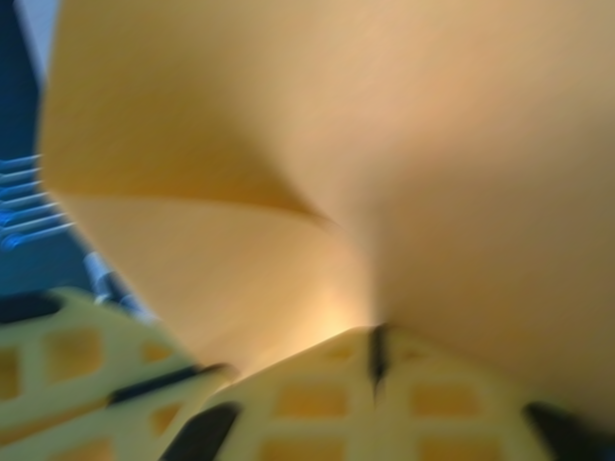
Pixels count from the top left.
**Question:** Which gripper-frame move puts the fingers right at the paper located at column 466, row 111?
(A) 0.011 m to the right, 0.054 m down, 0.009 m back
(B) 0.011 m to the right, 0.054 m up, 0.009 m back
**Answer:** (B) 0.011 m to the right, 0.054 m up, 0.009 m back

